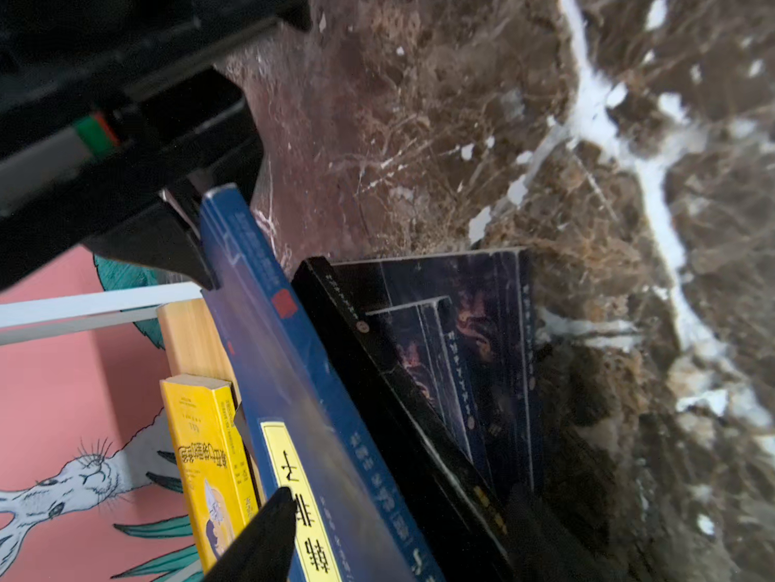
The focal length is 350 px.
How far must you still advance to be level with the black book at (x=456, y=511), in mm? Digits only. 20
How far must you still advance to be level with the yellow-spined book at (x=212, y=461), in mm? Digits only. 150
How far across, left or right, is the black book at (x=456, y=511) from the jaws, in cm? 2 to the right
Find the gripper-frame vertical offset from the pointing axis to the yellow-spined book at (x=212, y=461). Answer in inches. 6 down
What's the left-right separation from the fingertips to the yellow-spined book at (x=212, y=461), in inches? 6 to the left
